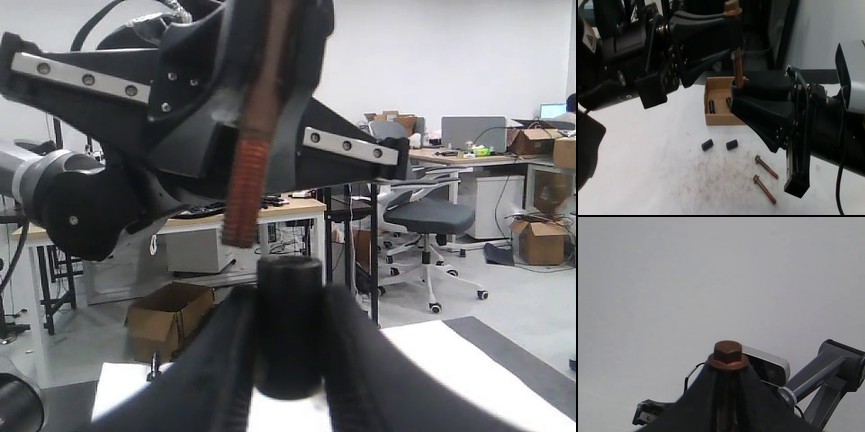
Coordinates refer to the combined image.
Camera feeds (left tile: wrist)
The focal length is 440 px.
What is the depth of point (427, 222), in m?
2.52
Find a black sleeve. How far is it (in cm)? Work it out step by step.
Position in the image: (288, 315)
Edges: (289, 256), (289, 399)
Span in pixels = 399 - 256 = 143 px
Physical span ≈ 3.4 cm
Depth = focal length · physical span / span in pixels = 440 · 3.4 / 143 = 10.5 cm
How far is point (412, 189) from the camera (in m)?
2.58
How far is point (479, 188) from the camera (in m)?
3.44
